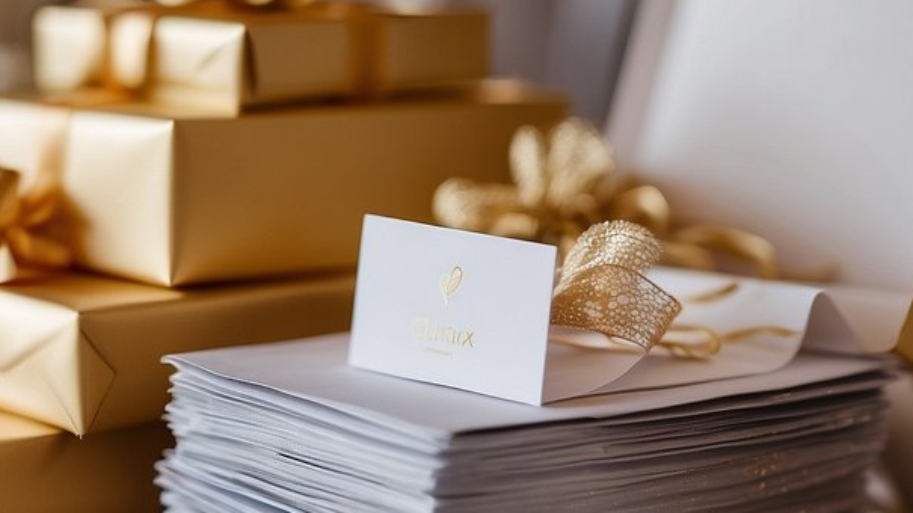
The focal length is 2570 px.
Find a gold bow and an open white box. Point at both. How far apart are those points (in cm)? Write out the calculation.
Gold bow: at (586, 198), depth ≈ 108.4 cm
Open white box: at (791, 136), depth ≈ 111.6 cm
Difference across the image ≈ 9.7 cm
Depth difference = 111.6 − 108.4 = 3.2 cm
Distance = √(difference across the image² + depth difference²) = √(9.7² + 3.2²) = 10.2 cm
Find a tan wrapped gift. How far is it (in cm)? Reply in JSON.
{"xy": [240, 177], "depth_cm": 109.1}
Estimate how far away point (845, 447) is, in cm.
101.4
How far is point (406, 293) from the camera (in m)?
0.956
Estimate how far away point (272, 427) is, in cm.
94.4
